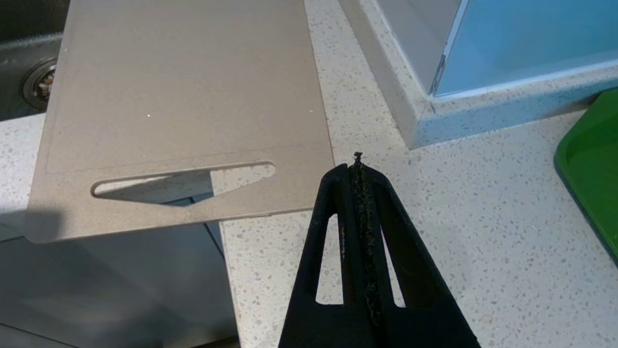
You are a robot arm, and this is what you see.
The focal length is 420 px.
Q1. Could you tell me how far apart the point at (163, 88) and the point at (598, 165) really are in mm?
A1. 400

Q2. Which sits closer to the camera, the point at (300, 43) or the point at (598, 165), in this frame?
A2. point at (598, 165)

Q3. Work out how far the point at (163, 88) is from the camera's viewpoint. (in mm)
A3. 405

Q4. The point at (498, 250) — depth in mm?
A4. 314

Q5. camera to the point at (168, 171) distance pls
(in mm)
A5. 359

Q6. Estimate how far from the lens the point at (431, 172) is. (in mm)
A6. 357

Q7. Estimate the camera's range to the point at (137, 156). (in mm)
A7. 368

